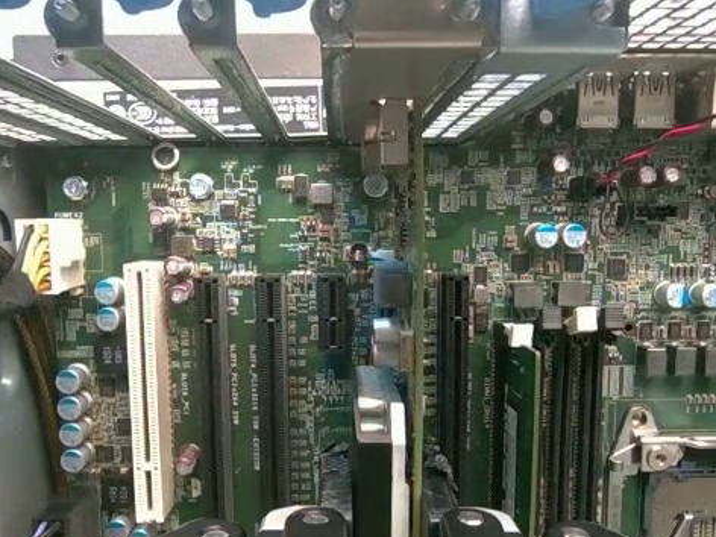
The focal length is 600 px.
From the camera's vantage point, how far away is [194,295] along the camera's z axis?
0.198 m

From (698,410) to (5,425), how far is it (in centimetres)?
23.4

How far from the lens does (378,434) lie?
5.28 inches

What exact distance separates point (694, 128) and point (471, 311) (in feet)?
0.282

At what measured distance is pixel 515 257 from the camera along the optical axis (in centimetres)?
20.5

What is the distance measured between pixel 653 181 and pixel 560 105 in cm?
3.9

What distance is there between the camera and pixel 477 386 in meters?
0.208

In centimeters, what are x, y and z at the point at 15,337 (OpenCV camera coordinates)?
(-11.1, 2.2, 19.0)

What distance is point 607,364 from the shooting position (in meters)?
0.209

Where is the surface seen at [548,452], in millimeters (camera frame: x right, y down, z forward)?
(67, 65, 209)

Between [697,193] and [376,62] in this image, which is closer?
[376,62]

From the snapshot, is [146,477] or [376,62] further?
[146,477]

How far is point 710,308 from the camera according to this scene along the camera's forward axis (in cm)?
20.8

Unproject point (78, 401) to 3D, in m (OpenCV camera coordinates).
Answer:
(-0.094, 0.044, 0.196)

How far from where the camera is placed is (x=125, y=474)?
204 millimetres

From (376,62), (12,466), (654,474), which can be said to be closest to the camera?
(376,62)

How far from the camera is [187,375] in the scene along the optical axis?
0.666 feet

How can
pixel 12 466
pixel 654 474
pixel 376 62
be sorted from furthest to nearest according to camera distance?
pixel 654 474 → pixel 12 466 → pixel 376 62

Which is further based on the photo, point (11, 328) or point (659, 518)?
point (659, 518)

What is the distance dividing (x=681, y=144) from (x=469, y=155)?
0.235ft

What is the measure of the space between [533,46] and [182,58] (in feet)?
0.459

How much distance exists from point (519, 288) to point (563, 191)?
0.036 meters

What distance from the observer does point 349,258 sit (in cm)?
20.3
